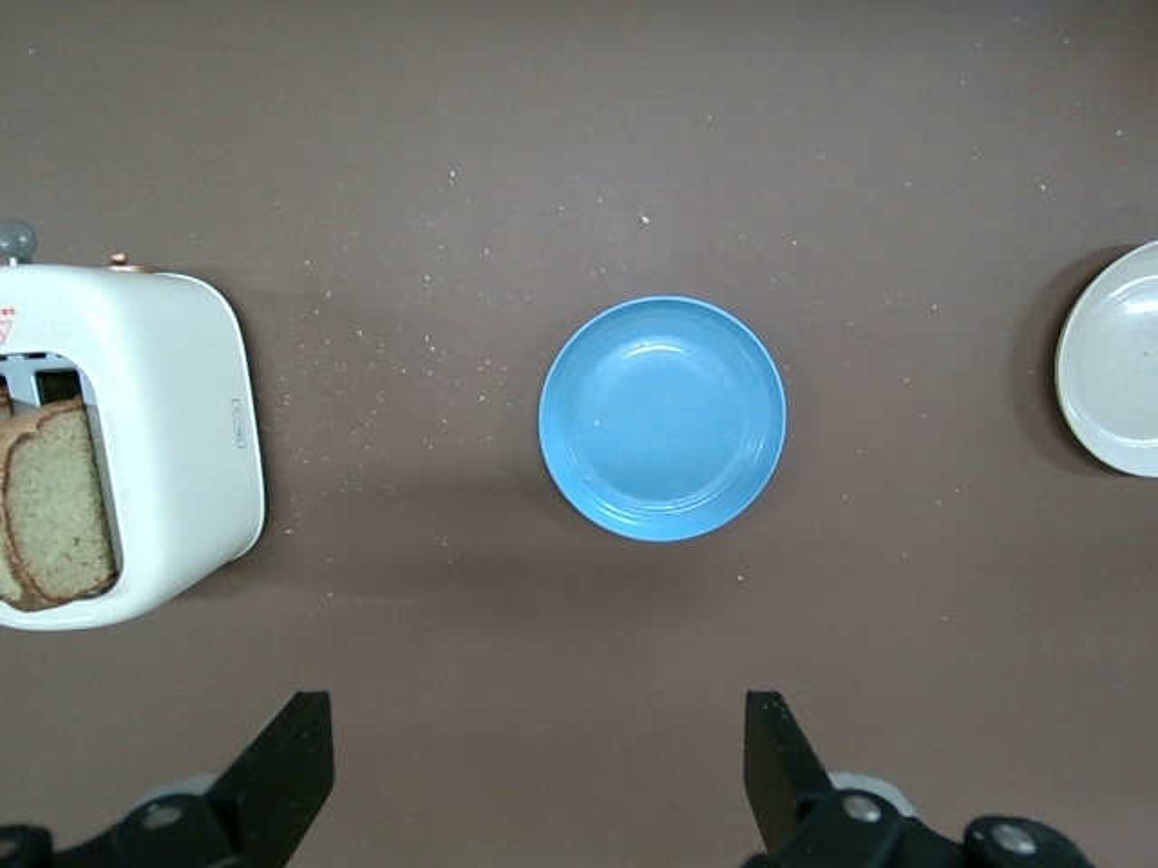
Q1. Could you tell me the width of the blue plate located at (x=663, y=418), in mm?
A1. Something like 198 mm.

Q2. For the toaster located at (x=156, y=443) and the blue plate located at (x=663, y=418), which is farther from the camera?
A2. That would be the blue plate.

